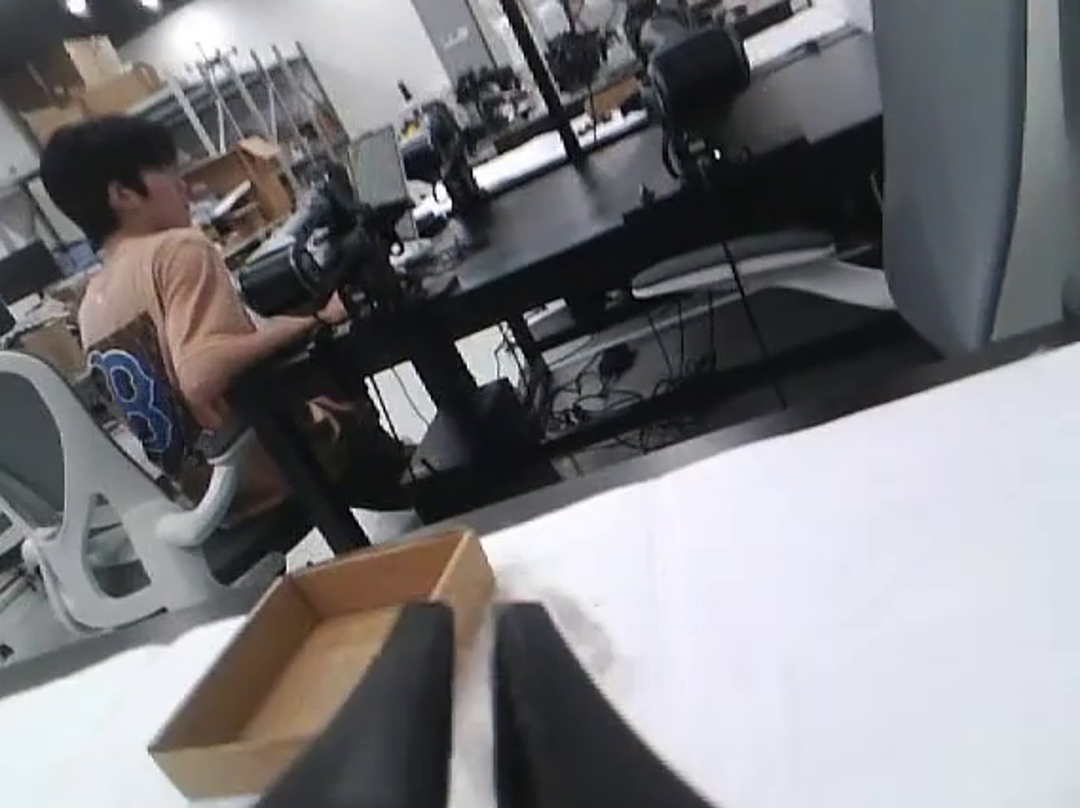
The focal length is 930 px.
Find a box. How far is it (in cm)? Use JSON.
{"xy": [276, 687], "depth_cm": 56.8}
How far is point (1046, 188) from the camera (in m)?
0.662
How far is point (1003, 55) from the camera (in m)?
0.641
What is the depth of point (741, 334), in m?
2.639
